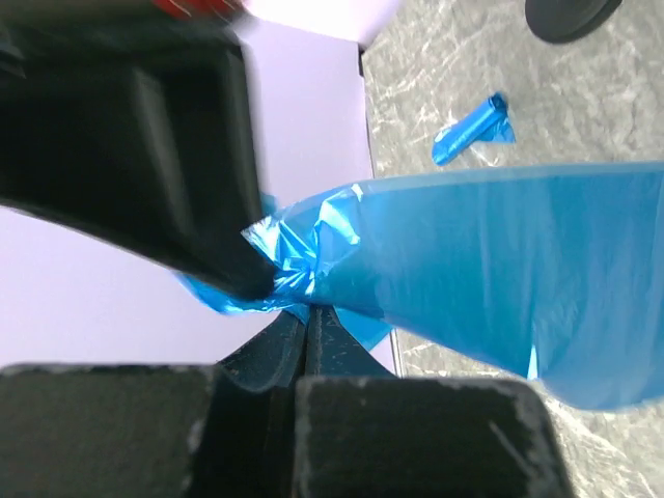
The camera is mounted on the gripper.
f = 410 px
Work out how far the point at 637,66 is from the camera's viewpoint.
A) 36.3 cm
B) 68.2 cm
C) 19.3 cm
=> A
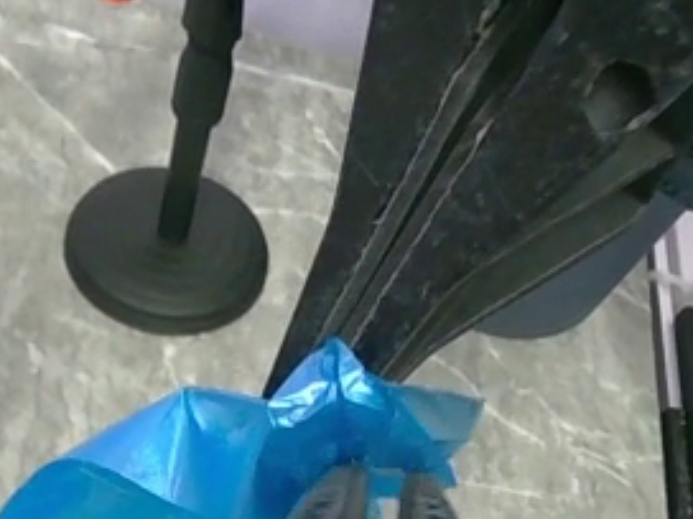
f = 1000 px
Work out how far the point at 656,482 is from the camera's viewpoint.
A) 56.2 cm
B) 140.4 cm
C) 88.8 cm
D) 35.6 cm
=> A
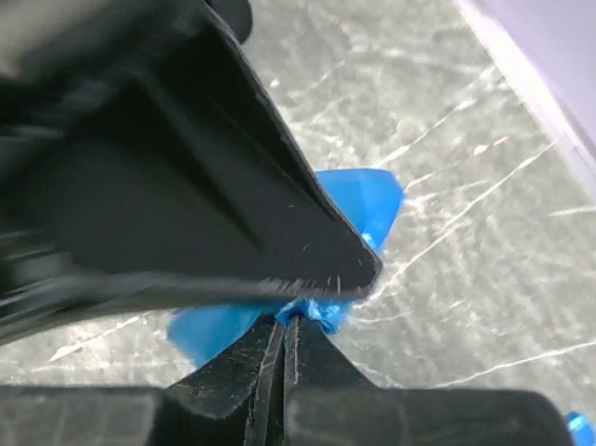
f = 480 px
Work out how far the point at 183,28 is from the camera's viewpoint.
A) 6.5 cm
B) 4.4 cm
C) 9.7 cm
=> C
